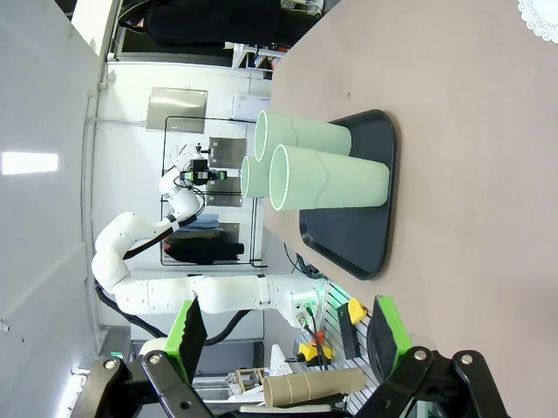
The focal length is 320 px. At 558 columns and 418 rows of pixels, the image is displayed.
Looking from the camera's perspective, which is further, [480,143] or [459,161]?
[459,161]

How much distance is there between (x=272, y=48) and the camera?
2.879 m

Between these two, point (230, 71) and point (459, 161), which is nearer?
point (459, 161)

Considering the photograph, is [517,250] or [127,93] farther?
[127,93]

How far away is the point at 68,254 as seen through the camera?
3.191 metres

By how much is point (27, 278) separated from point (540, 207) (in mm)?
3289

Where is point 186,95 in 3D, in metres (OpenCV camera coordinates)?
(-1.322, -1.724, 4.010)

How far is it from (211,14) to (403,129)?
2.105 meters

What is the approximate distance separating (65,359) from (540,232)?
13.666 ft

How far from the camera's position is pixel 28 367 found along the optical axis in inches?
77.45

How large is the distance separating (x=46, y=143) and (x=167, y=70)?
2097 mm

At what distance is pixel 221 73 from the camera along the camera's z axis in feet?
13.466

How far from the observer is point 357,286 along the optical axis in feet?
1.679

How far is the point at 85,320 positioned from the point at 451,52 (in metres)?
4.752

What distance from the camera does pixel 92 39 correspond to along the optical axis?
3163mm

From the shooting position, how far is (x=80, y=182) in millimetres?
3525

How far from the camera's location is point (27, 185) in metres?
2.177

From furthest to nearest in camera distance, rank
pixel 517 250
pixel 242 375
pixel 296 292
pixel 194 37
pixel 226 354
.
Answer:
pixel 226 354 → pixel 242 375 → pixel 194 37 → pixel 296 292 → pixel 517 250

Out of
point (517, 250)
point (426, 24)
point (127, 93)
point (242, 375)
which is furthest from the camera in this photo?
point (127, 93)

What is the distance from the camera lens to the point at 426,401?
83 millimetres

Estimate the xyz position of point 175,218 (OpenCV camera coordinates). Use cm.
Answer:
(-38.5, -0.6, 110.5)

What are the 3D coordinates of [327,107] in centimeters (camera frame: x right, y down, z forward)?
(9.7, -24.0, 64.1)

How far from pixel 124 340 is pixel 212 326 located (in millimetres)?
1490
